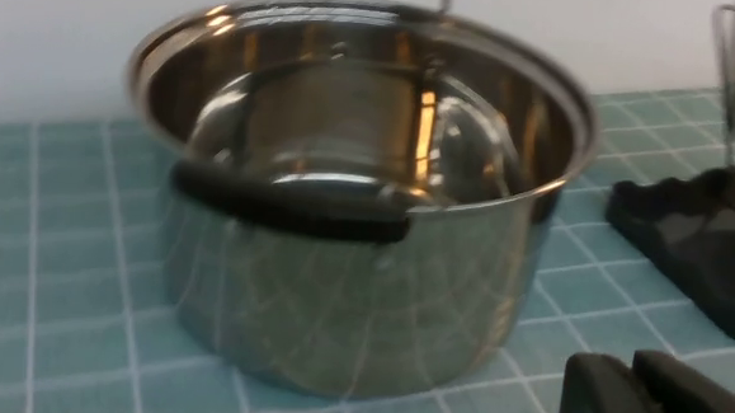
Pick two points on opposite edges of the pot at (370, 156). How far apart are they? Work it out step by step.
True size ~ 23.8 cm
Edge pixels: (165, 268), (574, 80)
Apparent size = sqrt((574 - 165)**2 + (268 - 80)**2) = 450 px
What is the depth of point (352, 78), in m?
0.518
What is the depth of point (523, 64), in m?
0.442
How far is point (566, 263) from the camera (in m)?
0.504
